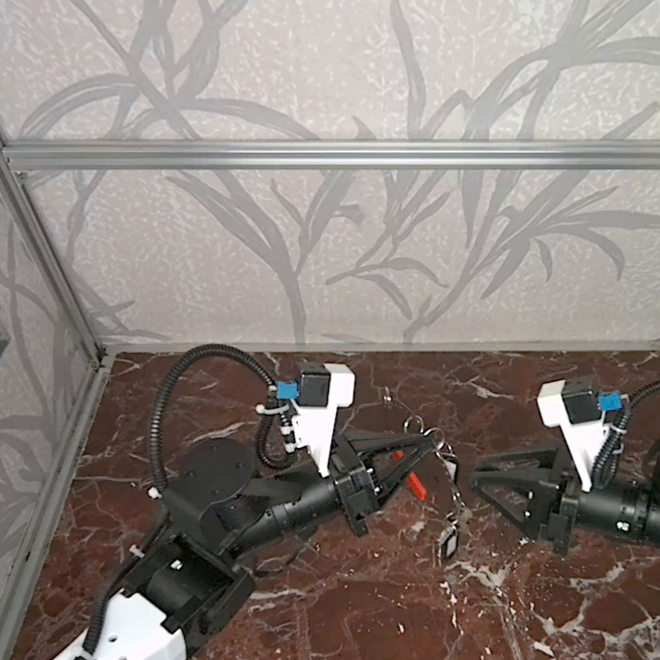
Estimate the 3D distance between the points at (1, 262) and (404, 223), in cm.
62.1
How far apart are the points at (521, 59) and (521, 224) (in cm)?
26.3
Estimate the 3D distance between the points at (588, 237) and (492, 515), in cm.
49.2
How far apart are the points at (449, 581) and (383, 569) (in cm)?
9.6
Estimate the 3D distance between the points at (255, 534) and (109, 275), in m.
0.775
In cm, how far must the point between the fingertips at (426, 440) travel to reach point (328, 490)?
10.7
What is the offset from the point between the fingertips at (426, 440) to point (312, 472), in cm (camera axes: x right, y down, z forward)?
-10.2, 2.5, -4.2
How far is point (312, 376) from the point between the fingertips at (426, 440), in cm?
13.3
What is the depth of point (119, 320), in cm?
123.4
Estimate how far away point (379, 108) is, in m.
0.943
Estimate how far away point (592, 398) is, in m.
0.544
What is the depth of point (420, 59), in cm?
89.2
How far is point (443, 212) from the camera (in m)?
1.076
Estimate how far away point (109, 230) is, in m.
1.087
